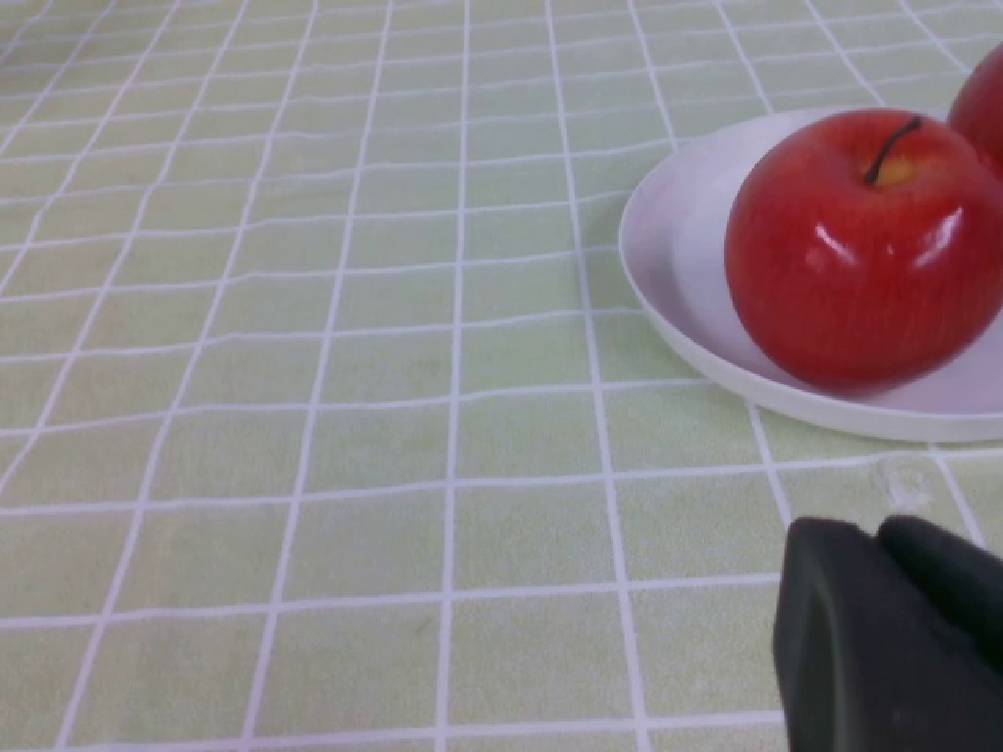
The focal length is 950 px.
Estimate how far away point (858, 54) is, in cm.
48.6
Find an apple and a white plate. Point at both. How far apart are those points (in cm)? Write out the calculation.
Apple: pixel (865, 227), depth: about 25.3 cm
White plate: pixel (674, 220), depth: about 37.6 cm
Difference in the image plane: about 3.7 cm
Depth difference = 37.6 - 25.3 = 12.3 cm
Straight-line distance = sqrt(difference in the image plane^2 + depth difference^2) = sqrt(3.7^2 + 12.3^2) = 12.8 cm
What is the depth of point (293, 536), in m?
0.283
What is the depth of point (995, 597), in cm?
8.9
